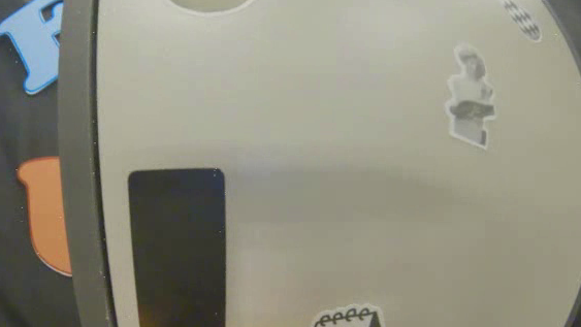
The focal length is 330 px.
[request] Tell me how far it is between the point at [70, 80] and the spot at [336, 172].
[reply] 0.147m
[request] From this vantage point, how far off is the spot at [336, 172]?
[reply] 0.164m
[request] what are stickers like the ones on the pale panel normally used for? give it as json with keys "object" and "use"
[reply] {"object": "stickers", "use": "decorating or labelling surfaces"}
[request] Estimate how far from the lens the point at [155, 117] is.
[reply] 0.148m
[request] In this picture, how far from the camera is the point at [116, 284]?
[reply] 0.142m
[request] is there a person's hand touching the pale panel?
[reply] no, no hand in view
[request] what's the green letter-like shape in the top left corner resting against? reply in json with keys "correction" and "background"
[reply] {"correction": "the shape in the top left corner is blue, not green", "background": "a dark surface"}
